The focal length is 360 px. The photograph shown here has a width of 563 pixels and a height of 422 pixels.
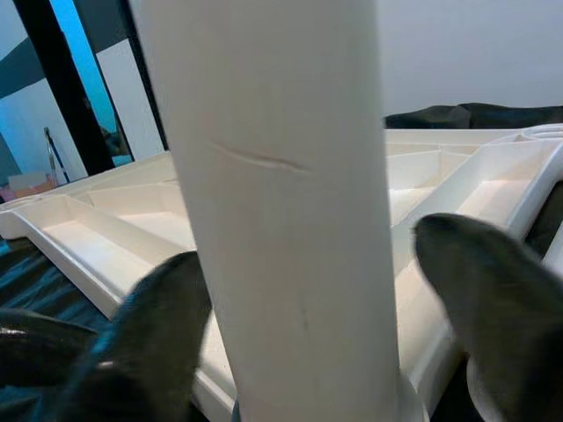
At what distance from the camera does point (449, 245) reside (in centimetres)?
8.2

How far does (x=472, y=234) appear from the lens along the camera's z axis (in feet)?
0.262

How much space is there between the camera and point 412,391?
0.300 feet

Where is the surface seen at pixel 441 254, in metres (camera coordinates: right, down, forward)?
(0.038, 0.012, 0.085)

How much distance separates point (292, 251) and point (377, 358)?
34 millimetres

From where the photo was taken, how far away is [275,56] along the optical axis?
57 mm

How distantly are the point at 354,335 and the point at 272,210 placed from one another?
3.4 centimetres

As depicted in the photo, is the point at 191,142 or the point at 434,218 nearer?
the point at 191,142

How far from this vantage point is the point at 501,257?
0.071m

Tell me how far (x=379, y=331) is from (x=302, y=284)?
0.074ft

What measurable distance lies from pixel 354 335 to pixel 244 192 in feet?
0.129

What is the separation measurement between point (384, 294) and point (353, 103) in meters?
0.041

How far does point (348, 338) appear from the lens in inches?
2.99

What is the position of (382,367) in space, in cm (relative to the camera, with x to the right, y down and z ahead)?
(2.3, 3.7, 8.0)

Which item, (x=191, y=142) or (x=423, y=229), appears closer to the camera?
(x=191, y=142)

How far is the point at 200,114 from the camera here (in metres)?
0.061

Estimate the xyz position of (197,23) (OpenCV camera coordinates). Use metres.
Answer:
(-0.013, -0.029, 0.056)

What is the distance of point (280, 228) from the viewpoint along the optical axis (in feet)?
0.216

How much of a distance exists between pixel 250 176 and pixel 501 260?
5.2cm

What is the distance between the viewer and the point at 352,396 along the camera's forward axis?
80 mm
